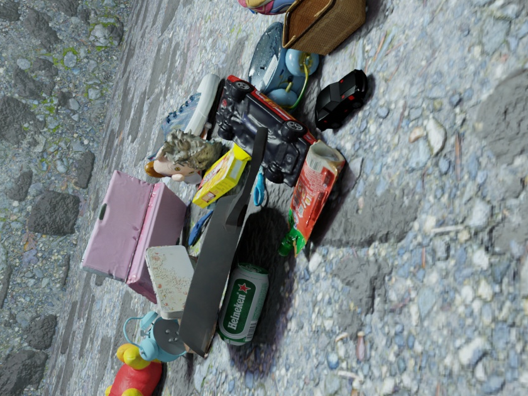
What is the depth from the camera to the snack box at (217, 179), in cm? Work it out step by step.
Edge pixels: (245, 151), (196, 205)
Real size parallel to the image plane ≈ 12.4 cm
Size in the image = √((245 - 196)² + (205 - 151)²) = 73 px
Focal length ≈ 580 px
Depth = focal length · real size / size in the image = 580 · 12.4 / 73 = 98.5 cm
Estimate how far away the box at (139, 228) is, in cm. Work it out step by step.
Edge pixels: (163, 183), (127, 284)
Real size parallel to the image plane ≈ 20.5 cm
Size in the image = √((163 - 127)² + (284 - 183)²) = 107 px
Depth = focal length · real size / size in the image = 580 · 20.5 / 107 = 111.1 cm
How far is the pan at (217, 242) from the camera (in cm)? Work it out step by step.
Edge pixels: (259, 127), (196, 354)
Real size parallel to the image plane ≈ 30.7 cm
Size in the image = √((259 - 196)² + (354 - 127)²) = 236 px
Depth = focal length · real size / size in the image = 580 · 30.7 / 236 = 75.4 cm
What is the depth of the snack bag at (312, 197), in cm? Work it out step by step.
Edge pixels: (332, 147), (280, 254)
Real size parallel to the image plane ≈ 14.4 cm
Size in the image = √((332 - 280)² + (254 - 147)²) = 119 px
Depth = focal length · real size / size in the image = 580 · 14.4 / 119 = 70.2 cm
